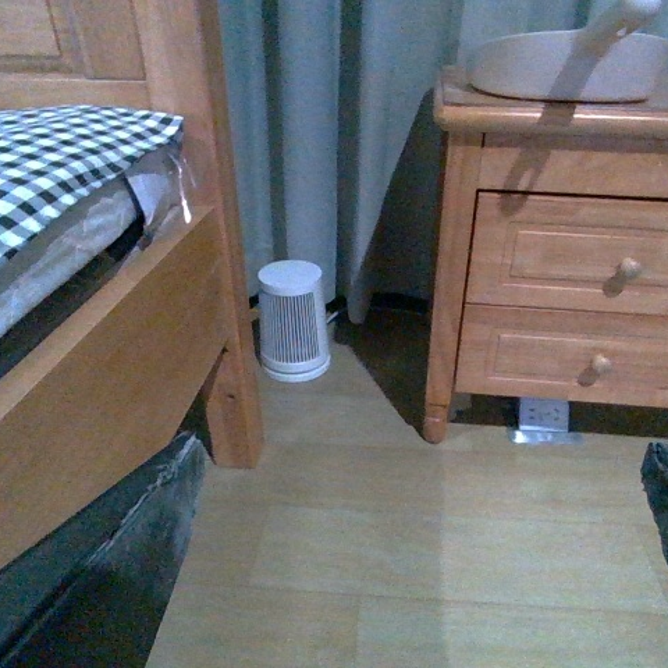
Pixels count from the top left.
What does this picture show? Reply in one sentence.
It shows the corner of a bedroom, with a wooden bed on the left, a wooden nightstand on the right, and a small white slatted device on the floor between them in front of a curtain.
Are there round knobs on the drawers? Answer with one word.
Yes
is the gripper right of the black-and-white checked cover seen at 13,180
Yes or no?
Yes.
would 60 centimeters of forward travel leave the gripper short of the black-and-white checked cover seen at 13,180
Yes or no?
No.
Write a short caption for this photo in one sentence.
A quiet bedroom corner with wooden furniture and a pale blue-green curtain.
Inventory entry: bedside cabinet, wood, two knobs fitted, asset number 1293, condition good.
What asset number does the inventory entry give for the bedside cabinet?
Asset number 1293
